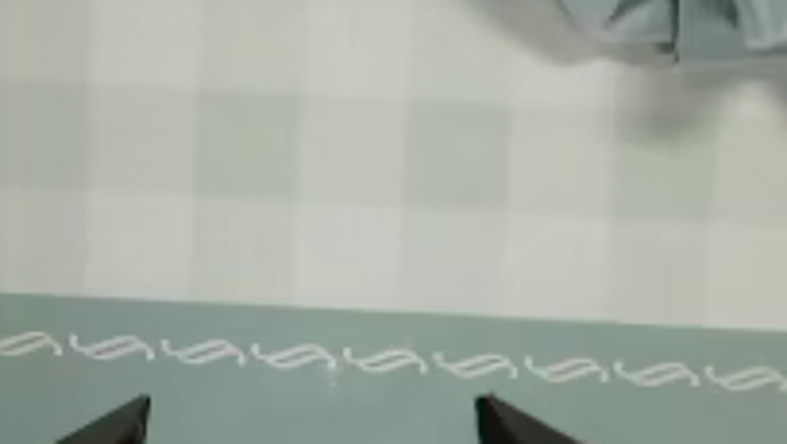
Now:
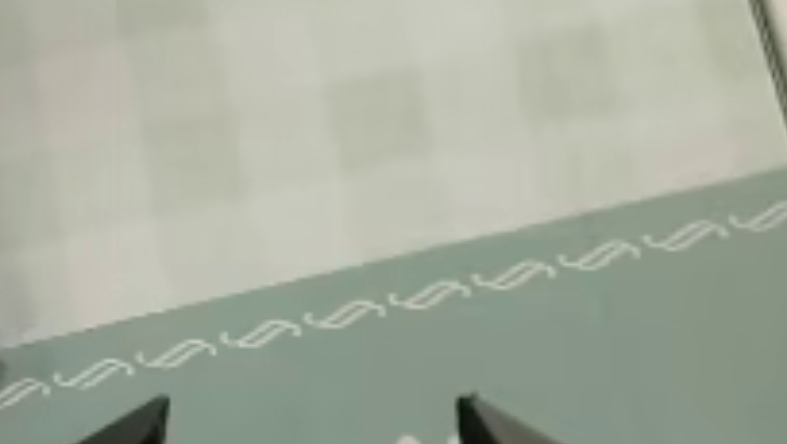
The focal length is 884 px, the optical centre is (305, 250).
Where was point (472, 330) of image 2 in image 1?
[667, 424]
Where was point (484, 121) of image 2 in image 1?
[744, 212]
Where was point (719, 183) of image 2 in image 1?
out of view
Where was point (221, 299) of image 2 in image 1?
[425, 325]
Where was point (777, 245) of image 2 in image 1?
out of view
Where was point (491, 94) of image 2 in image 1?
[761, 185]
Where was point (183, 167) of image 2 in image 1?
[421, 176]
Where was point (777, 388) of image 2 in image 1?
out of view
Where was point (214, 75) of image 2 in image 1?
[478, 81]
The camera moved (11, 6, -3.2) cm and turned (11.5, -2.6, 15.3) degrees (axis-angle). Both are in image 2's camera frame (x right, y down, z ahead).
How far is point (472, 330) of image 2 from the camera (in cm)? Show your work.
In image 1: (667, 424)
Lens distortion: small
With the camera's turn undone = (667, 424) rotated by (-11.5, 2.6, -15.3) degrees = (795, 504)
Shift in x = 795 - 472 = 323 px
Pixels from centre = 795 - 305 = 490 px
Depth = (focal length × move right - pixels from centre × move ahead) / shift = (884 × 11 - 490 × (-3.2)) / 323 = (9724 - (-1568)) / 323 = 11292 / 323 = 35.0 cm
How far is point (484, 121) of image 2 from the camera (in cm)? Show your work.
In image 1: (744, 212)
Lens distortion: small
With the camera's turn undone = (744, 212) rotated by (-11.5, 2.6, -15.3) degrees = (791, 266)
Shift in x = 791 - 484 = 307 px
Pixels from centre = 791 - 305 = 486 px
Depth = (focal length × move right - pixels from centre × move ahead) / shift = (884 × 11 - 486 × (-3.2)) / 307 = (9724 - (-1555.2)) / 307 = 11279.2 / 307 = 36.7 cm
